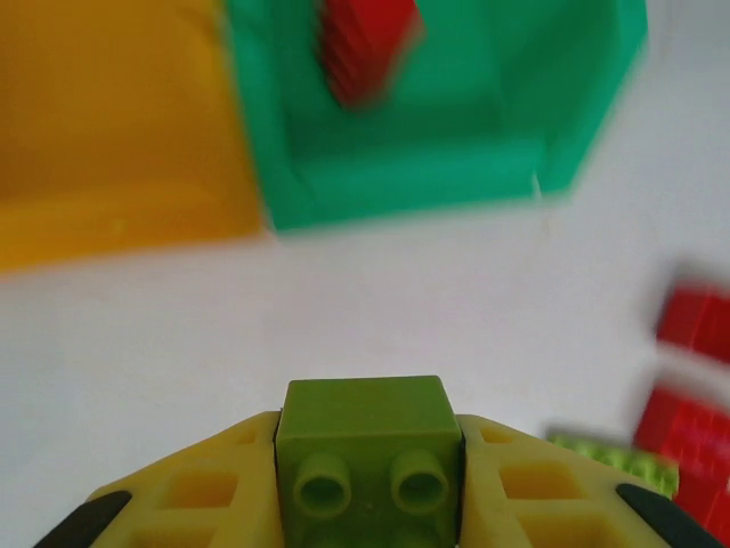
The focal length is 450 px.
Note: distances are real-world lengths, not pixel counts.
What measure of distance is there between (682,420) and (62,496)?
11.01 inches

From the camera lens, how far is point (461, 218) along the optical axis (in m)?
0.207

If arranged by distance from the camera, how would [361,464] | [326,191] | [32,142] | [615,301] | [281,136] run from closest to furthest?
[361,464] < [281,136] < [326,191] < [32,142] < [615,301]

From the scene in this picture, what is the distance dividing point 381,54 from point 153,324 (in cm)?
14.4

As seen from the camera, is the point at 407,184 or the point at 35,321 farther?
the point at 35,321

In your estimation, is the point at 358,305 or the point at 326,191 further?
the point at 358,305

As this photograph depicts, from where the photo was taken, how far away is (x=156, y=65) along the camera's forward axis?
7.39 inches

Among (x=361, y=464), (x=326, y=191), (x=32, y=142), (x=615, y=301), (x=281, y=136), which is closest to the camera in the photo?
(x=361, y=464)

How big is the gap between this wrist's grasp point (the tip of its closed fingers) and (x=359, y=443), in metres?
0.021

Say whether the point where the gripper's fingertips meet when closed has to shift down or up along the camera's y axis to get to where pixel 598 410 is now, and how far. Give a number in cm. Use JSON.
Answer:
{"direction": "down", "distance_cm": 3.2}

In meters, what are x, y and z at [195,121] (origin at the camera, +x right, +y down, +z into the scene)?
(-0.072, -0.064, 0.189)

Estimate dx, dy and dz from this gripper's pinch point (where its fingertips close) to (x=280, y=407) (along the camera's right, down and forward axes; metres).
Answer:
(-0.040, 0.025, 0.108)

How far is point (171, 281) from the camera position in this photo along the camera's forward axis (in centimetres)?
19.5

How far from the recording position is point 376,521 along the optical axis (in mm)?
77

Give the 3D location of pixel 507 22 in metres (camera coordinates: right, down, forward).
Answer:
(0.059, -0.104, 0.185)

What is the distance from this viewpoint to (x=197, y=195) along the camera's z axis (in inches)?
5.94

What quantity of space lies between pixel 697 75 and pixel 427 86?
13.6cm

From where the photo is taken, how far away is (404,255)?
0.205 meters

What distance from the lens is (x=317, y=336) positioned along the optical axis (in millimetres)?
202

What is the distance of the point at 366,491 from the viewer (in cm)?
7.6

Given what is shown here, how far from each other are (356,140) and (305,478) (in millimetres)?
156

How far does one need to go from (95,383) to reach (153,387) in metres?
0.025

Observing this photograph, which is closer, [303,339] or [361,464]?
[361,464]

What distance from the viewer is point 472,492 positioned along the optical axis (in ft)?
0.203

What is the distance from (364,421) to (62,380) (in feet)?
0.576

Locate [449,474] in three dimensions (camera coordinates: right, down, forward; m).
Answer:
(0.014, 0.033, 0.074)

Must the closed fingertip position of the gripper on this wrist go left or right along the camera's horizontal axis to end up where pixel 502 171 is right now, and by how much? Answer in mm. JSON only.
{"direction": "right", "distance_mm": 50}
